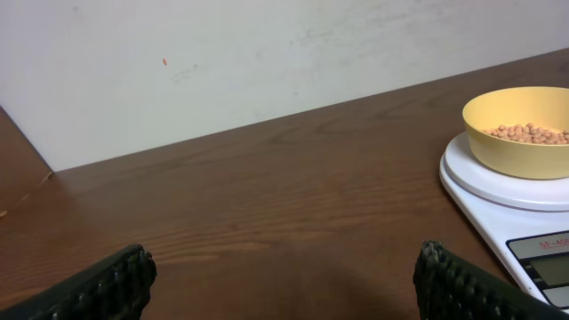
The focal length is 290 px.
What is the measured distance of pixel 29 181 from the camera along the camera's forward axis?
0.587 metres

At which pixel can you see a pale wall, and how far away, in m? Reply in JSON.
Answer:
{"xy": [268, 62], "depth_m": 0.550}

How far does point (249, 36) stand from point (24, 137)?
515mm

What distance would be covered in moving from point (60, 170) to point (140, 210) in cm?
35.7

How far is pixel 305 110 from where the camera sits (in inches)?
23.84

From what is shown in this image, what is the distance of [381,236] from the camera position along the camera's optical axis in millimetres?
293

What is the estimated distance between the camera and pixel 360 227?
310 millimetres

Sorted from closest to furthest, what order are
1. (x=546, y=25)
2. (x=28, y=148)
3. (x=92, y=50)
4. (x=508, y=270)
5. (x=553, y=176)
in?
(x=508, y=270) < (x=553, y=176) < (x=92, y=50) < (x=546, y=25) < (x=28, y=148)

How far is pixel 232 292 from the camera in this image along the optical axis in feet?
0.908

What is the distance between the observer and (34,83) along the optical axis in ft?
1.782

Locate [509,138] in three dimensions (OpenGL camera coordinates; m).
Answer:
(0.231, 0.023, -0.294)

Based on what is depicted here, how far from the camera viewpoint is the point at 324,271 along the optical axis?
0.274 meters

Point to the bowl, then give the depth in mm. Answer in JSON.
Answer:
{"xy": [520, 130], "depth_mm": 311}

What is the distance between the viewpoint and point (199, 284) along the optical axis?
0.961ft

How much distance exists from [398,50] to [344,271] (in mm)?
459

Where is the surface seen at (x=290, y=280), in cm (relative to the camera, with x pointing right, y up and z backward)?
(0.4, -11.4, -27.4)

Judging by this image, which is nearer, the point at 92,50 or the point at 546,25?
the point at 92,50

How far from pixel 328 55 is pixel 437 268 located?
0.519 m
